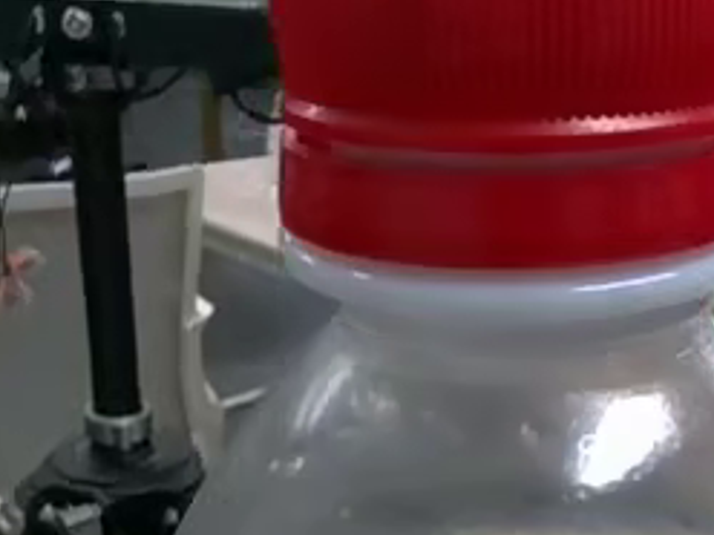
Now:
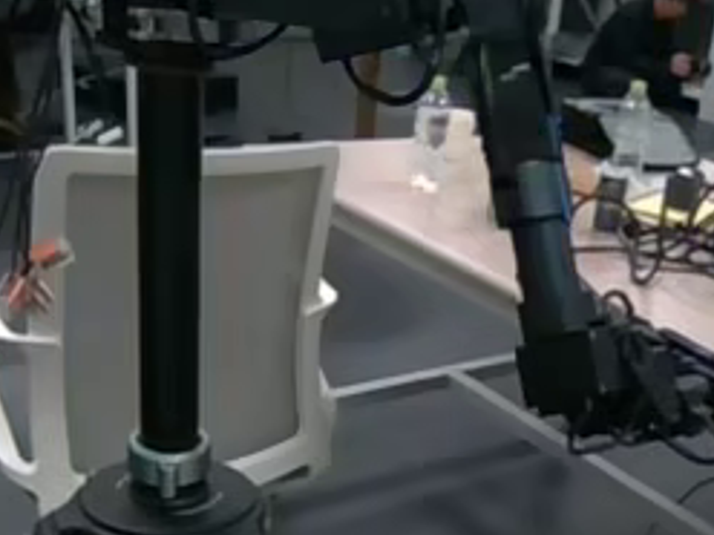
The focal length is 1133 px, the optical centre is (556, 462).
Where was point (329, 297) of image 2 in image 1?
[206, 311]
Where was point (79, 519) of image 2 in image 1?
[53, 478]
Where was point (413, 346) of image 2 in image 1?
[285, 356]
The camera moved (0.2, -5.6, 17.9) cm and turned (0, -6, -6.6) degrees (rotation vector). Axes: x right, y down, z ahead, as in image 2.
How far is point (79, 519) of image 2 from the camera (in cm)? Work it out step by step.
In image 1: (53, 478)
Lens distortion: small
Without the rotation = (53, 478) rotated by (0, 6, 6.6) degrees = (190, 428)
Parallax in x = 190 - 79 = 111 px
Pixels from centre = 190 - 556 = -366 px
Depth = (focal length * move right - pixels from centre * move ahead) / parallax = (1133 * 0.2 - (-366) * 17.9) / 111 = (226.6 - (-6551.4)) / 111 = 6778 / 111 = 61.1 cm
